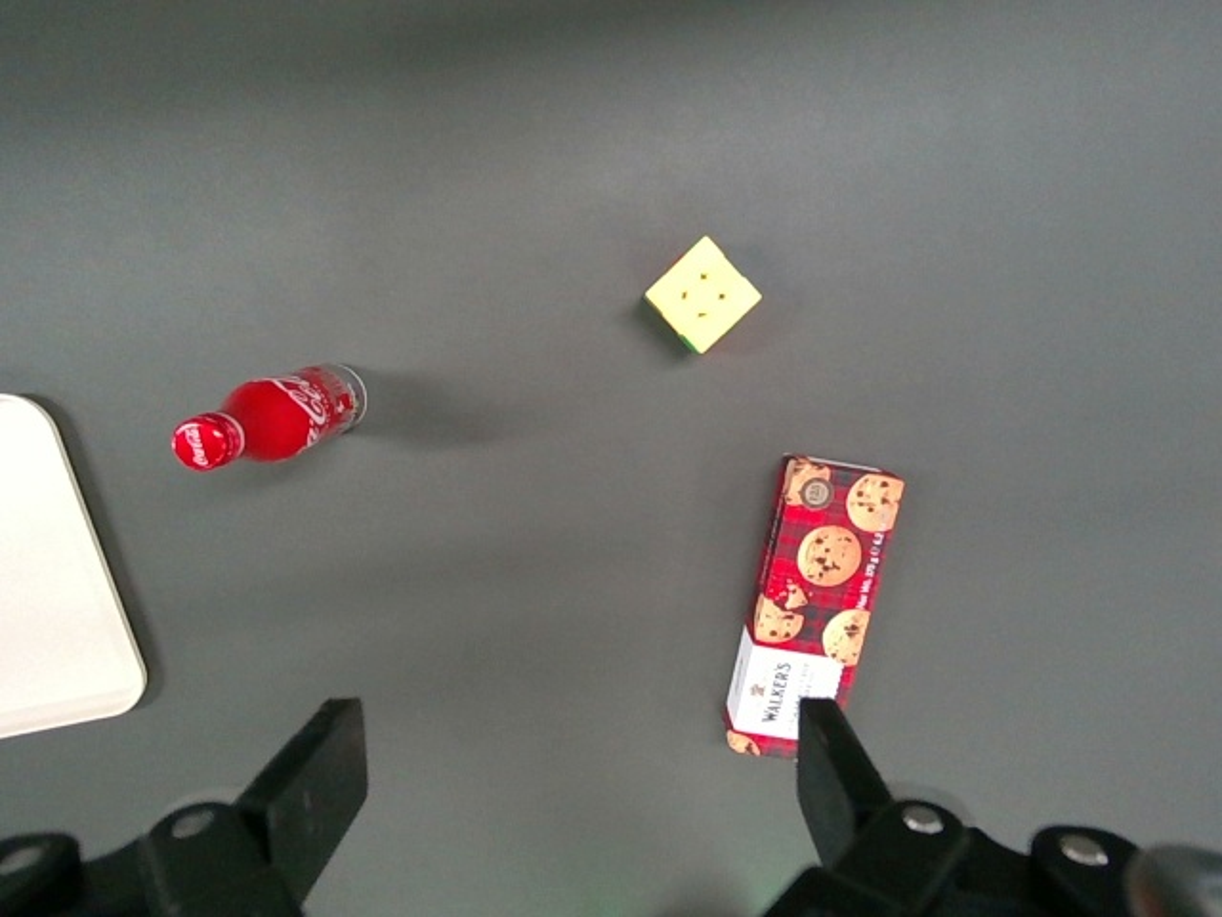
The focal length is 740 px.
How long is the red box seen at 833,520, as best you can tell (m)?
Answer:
0.238 metres
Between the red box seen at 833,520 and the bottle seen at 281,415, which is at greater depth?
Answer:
the red box
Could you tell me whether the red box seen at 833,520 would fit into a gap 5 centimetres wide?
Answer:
no
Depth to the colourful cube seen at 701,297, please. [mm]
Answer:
489 millimetres
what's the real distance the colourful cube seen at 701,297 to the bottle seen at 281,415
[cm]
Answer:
27.2 centimetres
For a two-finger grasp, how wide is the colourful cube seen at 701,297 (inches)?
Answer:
2.2 inches
